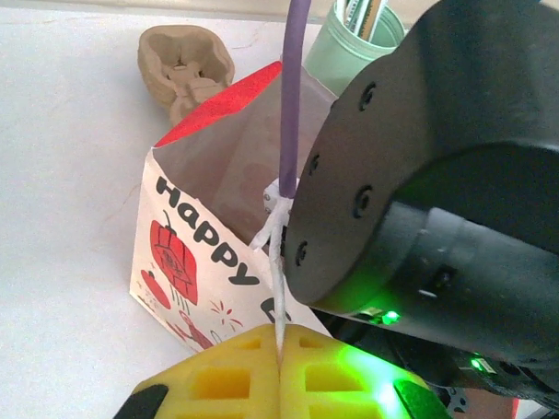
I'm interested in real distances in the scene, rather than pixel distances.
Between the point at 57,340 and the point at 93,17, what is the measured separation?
44.4cm

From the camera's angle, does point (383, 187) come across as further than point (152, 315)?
No

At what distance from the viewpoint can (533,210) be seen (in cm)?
5.3

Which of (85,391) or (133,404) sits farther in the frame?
(85,391)

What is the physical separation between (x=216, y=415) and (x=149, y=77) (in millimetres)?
429

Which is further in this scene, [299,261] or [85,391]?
[85,391]

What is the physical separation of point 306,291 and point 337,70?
45.6 centimetres

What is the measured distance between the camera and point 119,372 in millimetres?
338

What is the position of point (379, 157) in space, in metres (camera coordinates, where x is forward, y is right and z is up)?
(0.066, 0.018, 0.009)

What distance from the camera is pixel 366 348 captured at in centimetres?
15.9

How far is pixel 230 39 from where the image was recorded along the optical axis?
0.589 metres

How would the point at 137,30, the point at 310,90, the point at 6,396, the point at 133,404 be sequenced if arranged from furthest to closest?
1. the point at 137,30
2. the point at 6,396
3. the point at 310,90
4. the point at 133,404

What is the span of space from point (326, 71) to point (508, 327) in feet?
1.550

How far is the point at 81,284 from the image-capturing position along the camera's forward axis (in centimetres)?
36.0

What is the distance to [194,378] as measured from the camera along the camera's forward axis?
6.6cm

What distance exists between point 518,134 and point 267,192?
0.133 m

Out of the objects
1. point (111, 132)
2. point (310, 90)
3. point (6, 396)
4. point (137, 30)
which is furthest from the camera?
point (137, 30)

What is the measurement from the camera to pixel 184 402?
58mm

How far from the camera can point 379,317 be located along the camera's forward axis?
0.228ft

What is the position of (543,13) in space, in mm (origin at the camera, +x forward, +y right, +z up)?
(58, 42, 31)

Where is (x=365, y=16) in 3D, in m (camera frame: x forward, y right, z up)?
(0.480, 0.114, 0.257)

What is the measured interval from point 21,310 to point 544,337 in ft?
1.312

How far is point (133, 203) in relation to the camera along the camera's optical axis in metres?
0.415
